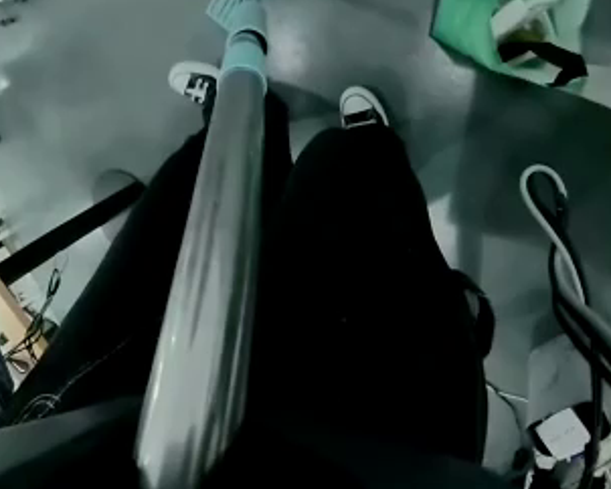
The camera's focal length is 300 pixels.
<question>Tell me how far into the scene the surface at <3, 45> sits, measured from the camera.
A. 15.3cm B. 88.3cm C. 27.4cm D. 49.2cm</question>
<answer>B.</answer>
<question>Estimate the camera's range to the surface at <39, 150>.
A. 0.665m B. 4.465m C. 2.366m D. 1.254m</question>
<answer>D.</answer>
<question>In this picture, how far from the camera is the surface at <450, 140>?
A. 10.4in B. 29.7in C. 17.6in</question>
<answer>B.</answer>
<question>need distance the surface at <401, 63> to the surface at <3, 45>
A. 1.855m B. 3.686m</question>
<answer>A.</answer>
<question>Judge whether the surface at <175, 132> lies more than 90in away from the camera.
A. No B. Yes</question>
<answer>A.</answer>
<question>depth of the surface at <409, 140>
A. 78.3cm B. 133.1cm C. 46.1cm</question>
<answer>A.</answer>
